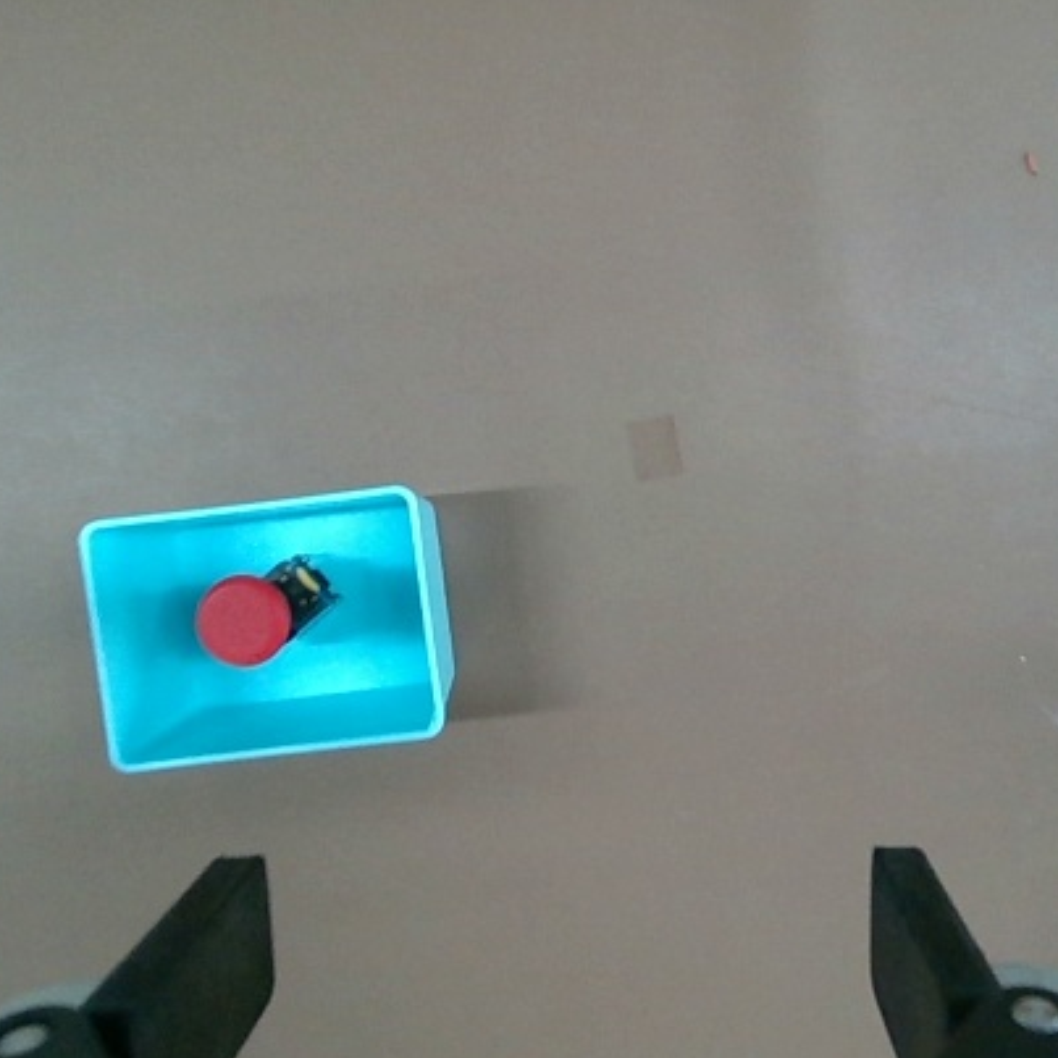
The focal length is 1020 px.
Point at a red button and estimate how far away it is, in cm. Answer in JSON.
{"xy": [245, 623], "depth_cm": 42.0}
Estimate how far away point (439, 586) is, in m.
0.477
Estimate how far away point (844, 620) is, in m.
0.502
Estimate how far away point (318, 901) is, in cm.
50.4
